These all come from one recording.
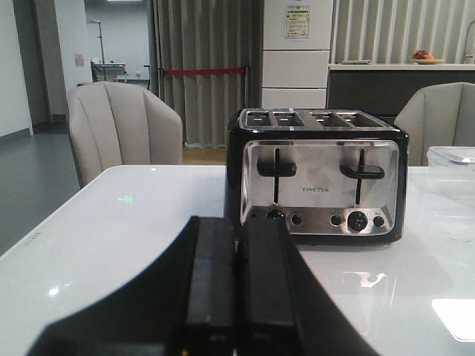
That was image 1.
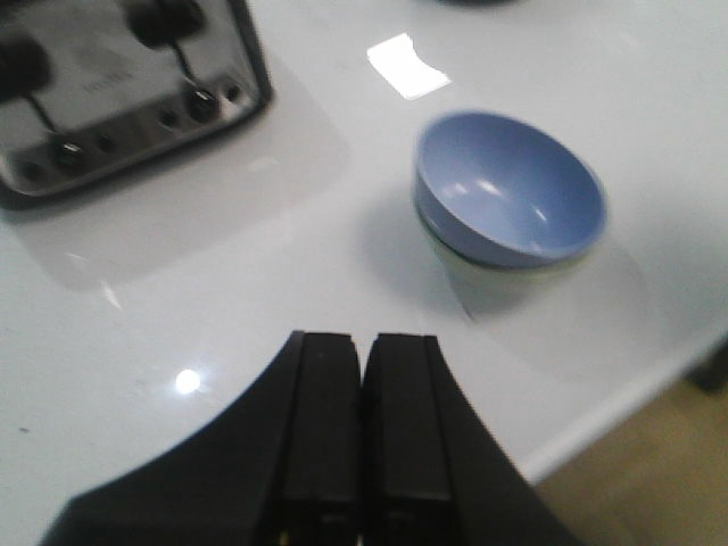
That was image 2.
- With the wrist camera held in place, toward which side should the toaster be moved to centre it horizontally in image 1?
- left
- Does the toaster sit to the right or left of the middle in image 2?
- left
